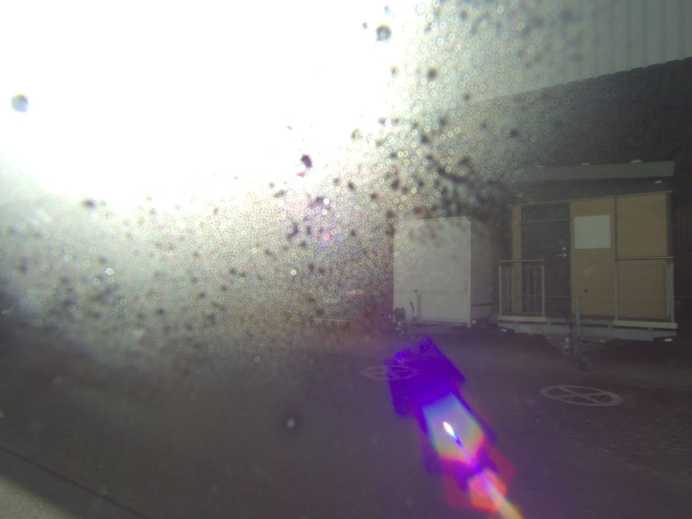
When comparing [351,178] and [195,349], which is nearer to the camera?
[195,349]

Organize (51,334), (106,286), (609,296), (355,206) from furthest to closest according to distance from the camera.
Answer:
1. (355,206)
2. (106,286)
3. (51,334)
4. (609,296)

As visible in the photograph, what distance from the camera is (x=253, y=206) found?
21.0 metres

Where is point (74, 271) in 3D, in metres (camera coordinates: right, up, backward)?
(-10.72, -0.44, -17.26)

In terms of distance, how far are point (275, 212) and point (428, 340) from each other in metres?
15.3

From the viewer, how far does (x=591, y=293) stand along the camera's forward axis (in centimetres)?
742

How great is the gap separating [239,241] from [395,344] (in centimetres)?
2246

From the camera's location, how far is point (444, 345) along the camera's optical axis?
839 cm

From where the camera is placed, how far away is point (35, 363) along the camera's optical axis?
7.22 meters

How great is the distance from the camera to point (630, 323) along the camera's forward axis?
6.24 m

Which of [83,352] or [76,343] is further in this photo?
[76,343]

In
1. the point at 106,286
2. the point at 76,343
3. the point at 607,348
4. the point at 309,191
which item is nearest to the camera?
the point at 607,348

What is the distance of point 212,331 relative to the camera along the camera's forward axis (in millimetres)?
10770

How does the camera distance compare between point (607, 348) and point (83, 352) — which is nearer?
point (607, 348)

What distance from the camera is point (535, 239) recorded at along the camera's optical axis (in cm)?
800

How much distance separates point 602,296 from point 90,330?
11749 millimetres

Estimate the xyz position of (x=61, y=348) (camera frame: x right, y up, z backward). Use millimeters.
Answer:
(-5664, -1697, -8687)

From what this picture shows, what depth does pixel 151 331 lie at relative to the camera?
1077cm

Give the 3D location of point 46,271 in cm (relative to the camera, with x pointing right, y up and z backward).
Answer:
(-1123, -42, -1645)

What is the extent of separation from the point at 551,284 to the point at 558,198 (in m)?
1.51

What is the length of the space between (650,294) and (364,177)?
34.9 ft

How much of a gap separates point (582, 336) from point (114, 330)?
10732 millimetres

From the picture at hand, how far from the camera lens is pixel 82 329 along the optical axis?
11474 millimetres
